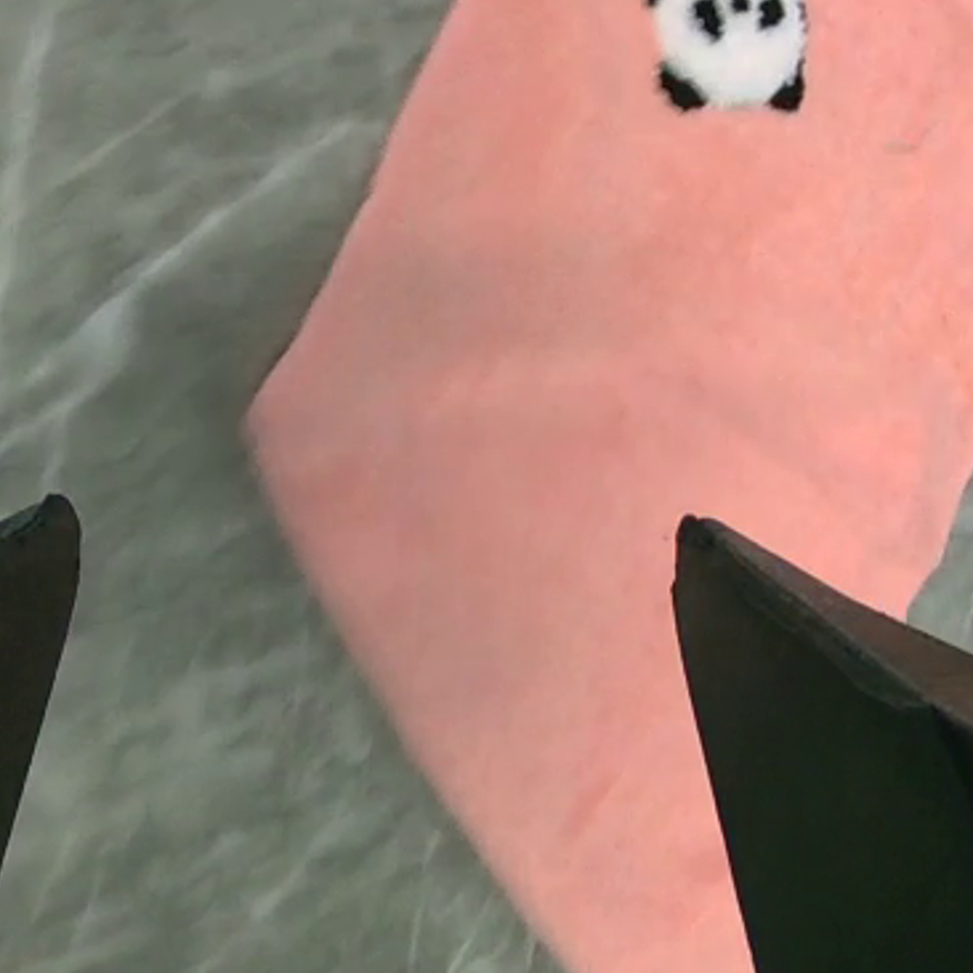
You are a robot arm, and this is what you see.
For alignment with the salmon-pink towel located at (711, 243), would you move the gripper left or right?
Should be right.
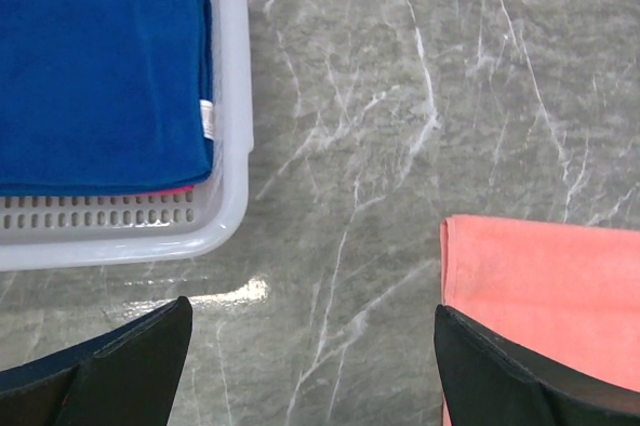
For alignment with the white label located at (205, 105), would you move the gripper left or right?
Should be left.
